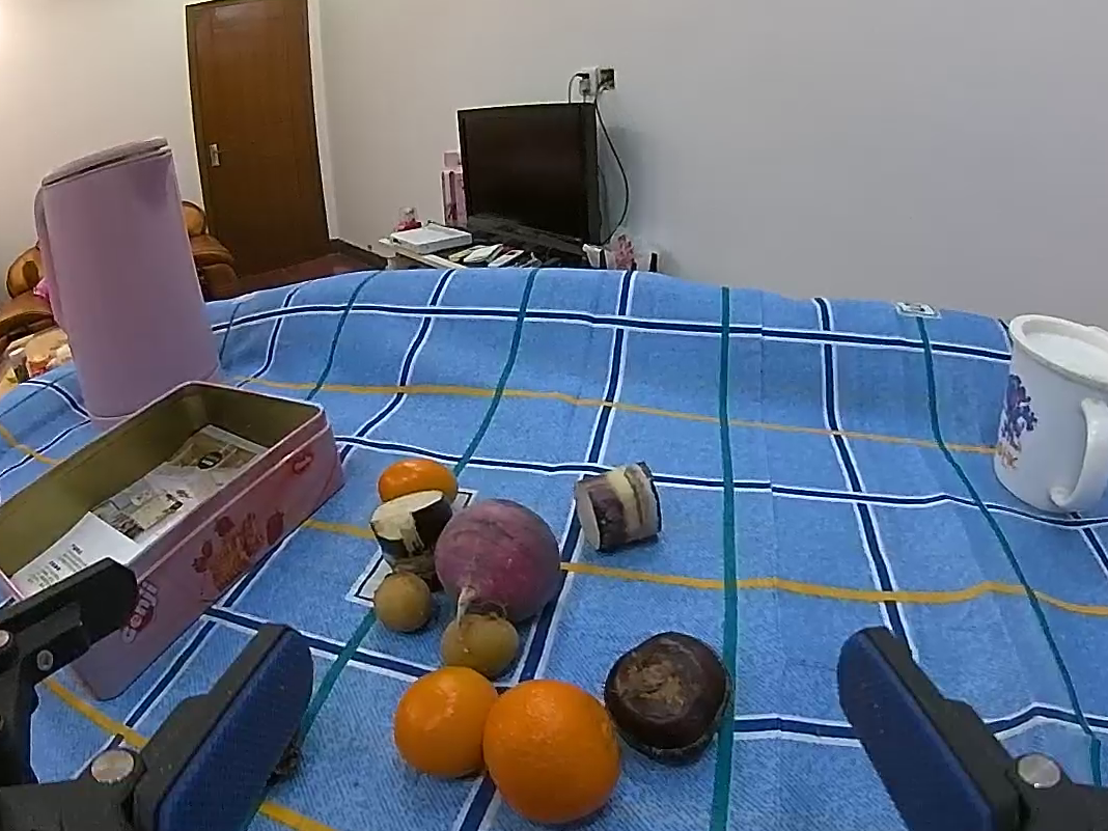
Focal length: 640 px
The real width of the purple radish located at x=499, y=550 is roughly 48 mm.
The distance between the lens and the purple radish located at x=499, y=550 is 244 mm.
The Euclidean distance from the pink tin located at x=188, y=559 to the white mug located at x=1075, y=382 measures 461 mm.
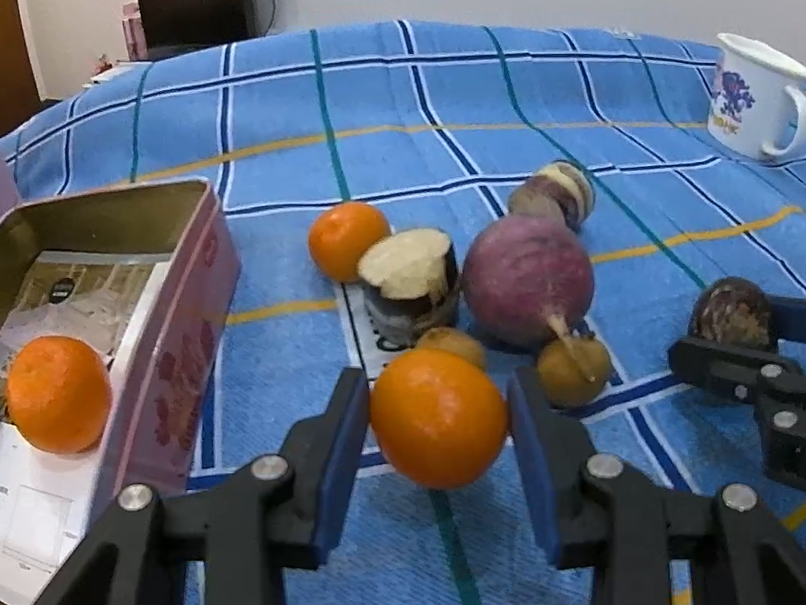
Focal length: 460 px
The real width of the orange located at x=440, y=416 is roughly 37 mm.
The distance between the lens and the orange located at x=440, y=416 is 107 mm.
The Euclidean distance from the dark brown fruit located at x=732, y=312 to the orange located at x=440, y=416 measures 120 mm.
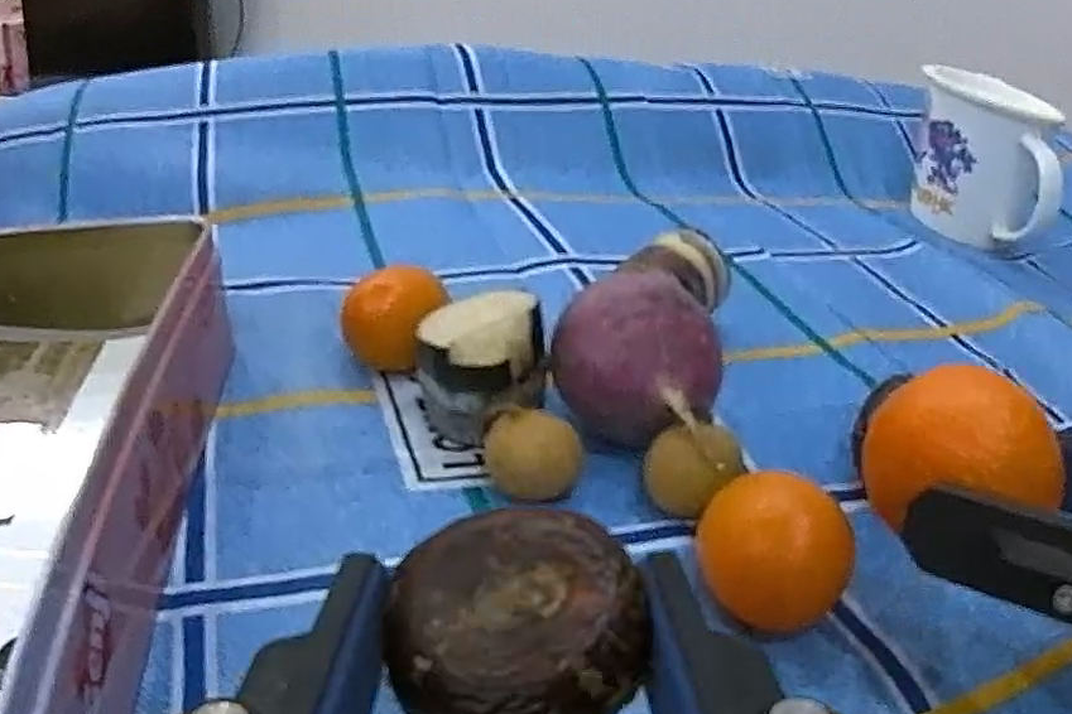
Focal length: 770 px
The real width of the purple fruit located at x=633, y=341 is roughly 48 mm.
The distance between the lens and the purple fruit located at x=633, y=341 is 208 mm.
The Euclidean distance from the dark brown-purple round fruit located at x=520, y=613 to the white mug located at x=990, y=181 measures 427 mm.
